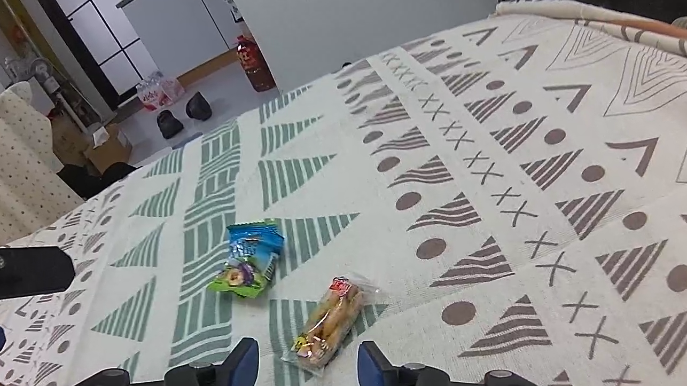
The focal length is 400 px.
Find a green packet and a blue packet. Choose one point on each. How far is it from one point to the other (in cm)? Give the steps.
Green packet: pixel (241, 281), depth ≈ 25.6 cm
Blue packet: pixel (254, 242), depth ≈ 26.3 cm
Offset across the image ≈ 2.6 cm
Depth offset = 26.3 - 25.6 = 0.7 cm
Total distance = √(offset across the image² + depth offset²) = √(2.6² + 0.7²) = 2.7 cm
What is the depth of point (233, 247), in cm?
26.5
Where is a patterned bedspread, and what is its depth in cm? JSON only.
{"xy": [537, 199], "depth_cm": 21.5}
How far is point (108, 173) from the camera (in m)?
1.531
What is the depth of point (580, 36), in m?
0.284
